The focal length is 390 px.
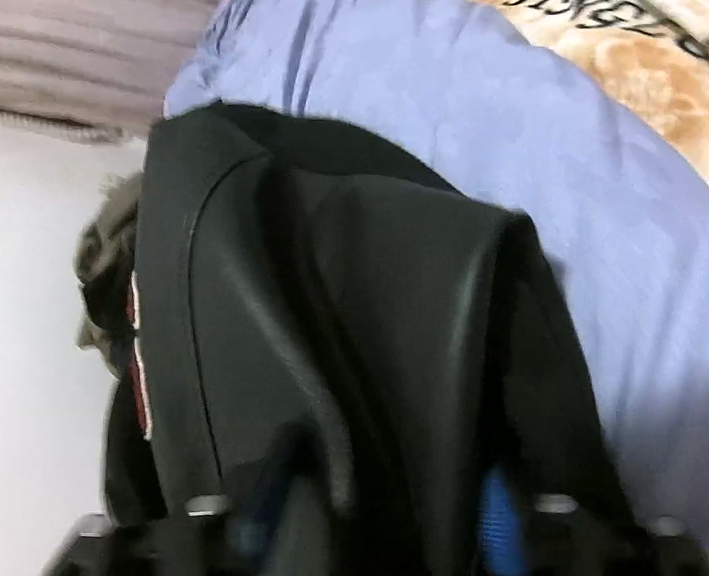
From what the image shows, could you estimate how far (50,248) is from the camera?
1007 millimetres

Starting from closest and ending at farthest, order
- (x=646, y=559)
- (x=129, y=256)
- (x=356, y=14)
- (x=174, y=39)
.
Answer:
(x=646, y=559)
(x=356, y=14)
(x=129, y=256)
(x=174, y=39)

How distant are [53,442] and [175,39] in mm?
1417

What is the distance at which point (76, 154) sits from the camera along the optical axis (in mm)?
1274

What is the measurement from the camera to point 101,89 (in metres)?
1.218

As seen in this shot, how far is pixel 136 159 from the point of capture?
4.738 feet

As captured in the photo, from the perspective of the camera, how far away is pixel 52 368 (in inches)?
32.31

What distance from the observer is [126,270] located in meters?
0.582

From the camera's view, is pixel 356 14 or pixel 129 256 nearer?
pixel 356 14

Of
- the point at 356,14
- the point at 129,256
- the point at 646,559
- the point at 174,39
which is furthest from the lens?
the point at 174,39

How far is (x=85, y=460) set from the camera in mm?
743

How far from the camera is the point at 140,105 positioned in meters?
1.354

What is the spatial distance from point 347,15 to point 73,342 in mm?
1056

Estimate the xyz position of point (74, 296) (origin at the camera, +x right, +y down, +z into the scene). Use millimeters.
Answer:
(-854, -2, 976)

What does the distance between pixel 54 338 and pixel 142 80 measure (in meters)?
1.053

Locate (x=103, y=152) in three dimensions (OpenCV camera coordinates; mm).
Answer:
(-1070, -610, 1363)

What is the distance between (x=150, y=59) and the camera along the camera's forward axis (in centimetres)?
120.9

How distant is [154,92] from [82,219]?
1.986 ft

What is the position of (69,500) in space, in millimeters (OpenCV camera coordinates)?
(-706, 480, 656)

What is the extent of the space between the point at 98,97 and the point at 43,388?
3.849 ft

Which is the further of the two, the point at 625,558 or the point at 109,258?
the point at 109,258

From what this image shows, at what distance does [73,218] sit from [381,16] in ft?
4.331
